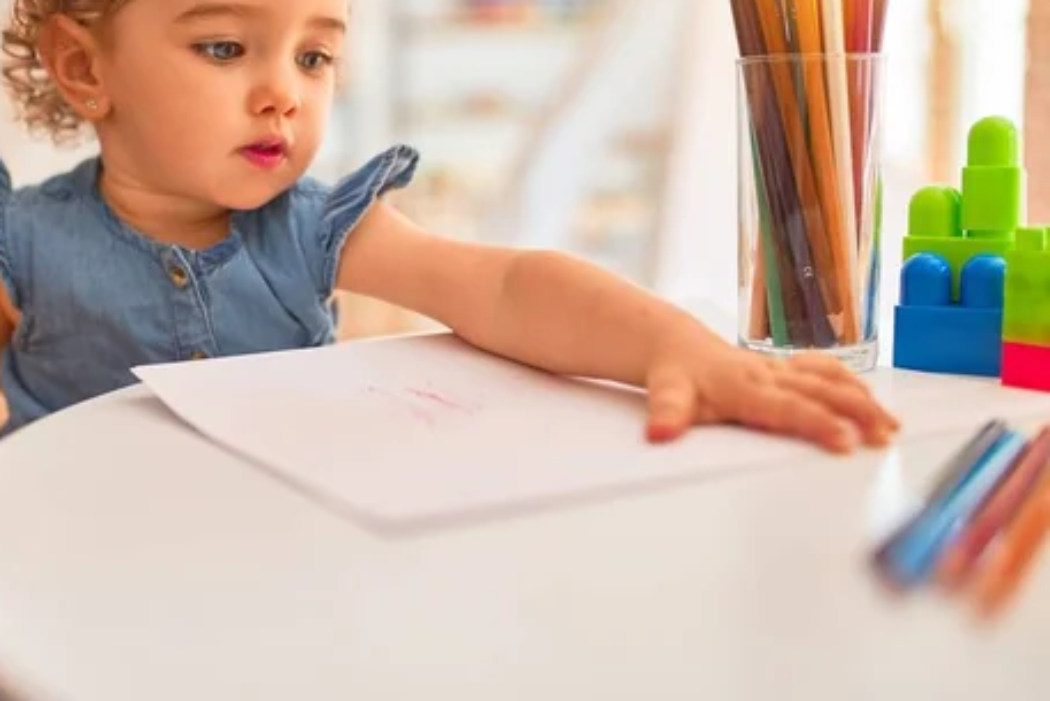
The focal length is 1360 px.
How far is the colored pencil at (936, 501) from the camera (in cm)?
45.9
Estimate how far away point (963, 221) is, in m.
0.675
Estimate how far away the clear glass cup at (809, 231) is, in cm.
66.7
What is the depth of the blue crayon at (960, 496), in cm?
40.3
